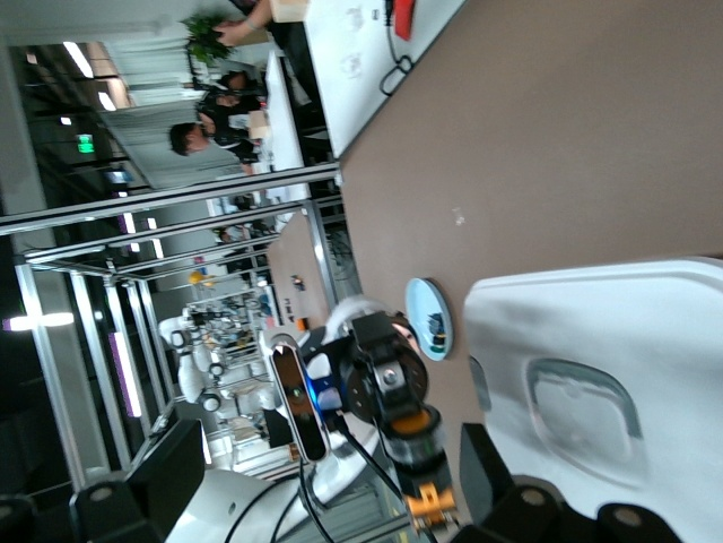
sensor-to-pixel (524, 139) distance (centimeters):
56.9
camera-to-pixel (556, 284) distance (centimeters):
34.5
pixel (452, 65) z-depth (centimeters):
68.6
